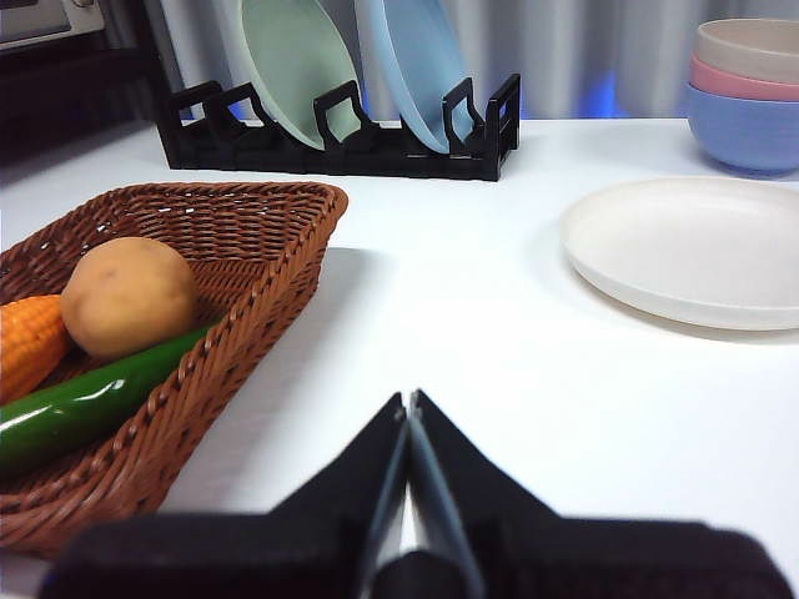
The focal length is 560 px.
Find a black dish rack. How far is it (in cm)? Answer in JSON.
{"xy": [217, 142], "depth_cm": 65.5}
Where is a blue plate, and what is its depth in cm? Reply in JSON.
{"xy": [420, 59], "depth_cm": 60.5}
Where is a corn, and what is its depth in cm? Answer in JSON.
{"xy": [34, 337], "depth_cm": 29.2}
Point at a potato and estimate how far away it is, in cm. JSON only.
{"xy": [129, 296], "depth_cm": 28.4}
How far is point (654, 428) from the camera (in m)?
0.264
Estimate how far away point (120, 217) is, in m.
0.417
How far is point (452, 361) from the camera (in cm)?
32.0
